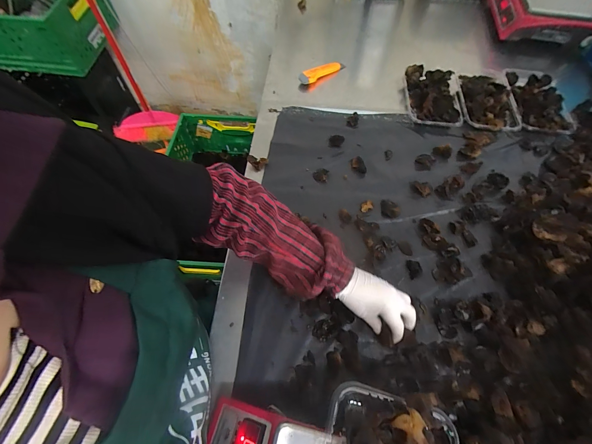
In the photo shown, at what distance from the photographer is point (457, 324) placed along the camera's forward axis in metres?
0.436

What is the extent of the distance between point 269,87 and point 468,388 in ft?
2.572

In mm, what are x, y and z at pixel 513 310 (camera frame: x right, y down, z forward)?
(358, 145, 450)

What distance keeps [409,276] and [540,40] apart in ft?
3.063

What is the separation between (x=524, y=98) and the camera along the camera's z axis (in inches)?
27.78

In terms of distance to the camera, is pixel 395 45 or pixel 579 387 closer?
pixel 579 387

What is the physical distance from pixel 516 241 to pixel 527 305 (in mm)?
131

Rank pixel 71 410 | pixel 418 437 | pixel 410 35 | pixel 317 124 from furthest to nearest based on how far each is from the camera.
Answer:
pixel 410 35
pixel 317 124
pixel 418 437
pixel 71 410

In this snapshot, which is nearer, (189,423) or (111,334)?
(111,334)

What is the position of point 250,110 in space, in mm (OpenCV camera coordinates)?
(-292, -712, 1745)

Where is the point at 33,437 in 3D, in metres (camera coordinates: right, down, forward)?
(-0.160, 0.131, 0.166)

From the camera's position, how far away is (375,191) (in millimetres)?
571

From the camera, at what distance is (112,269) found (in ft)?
0.691

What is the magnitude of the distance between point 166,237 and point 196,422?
189 millimetres

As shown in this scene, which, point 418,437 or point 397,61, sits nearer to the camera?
point 418,437

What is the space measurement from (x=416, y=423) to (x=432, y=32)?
126.9cm

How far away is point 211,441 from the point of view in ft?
1.098

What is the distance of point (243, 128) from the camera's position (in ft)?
3.554

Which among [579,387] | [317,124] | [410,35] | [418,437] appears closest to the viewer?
[418,437]

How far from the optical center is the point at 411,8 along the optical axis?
41.65 inches

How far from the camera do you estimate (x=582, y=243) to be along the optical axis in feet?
1.557

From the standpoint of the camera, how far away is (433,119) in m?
0.661

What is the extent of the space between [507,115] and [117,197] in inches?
33.73
